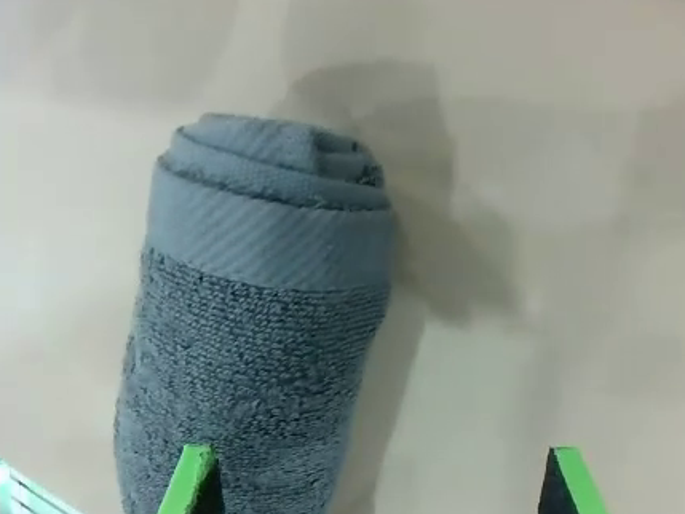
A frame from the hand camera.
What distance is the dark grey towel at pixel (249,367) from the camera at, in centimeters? 15.7 centimeters
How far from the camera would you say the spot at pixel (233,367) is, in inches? 6.2 inches
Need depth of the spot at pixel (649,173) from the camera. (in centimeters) 17.4 centimeters
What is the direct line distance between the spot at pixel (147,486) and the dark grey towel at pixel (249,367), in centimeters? 6.2 centimeters
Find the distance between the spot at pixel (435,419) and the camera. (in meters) 0.216 meters
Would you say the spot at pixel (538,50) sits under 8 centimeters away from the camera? No
